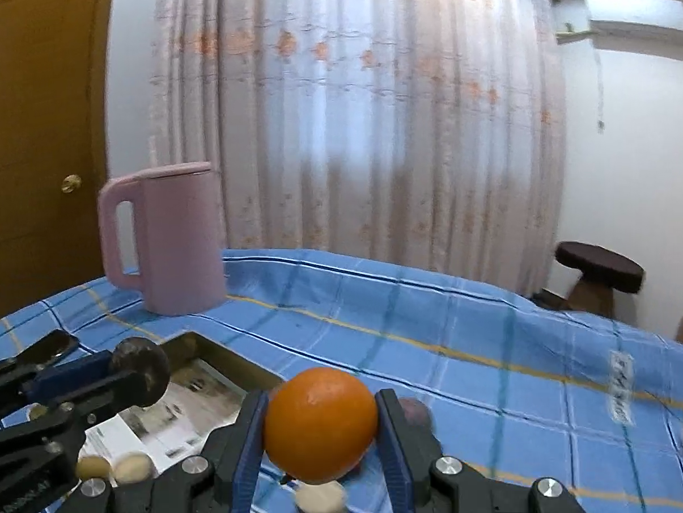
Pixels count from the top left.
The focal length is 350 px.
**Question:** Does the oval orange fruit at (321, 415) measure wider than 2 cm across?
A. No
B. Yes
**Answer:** B

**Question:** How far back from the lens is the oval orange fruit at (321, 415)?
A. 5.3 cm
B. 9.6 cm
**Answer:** B

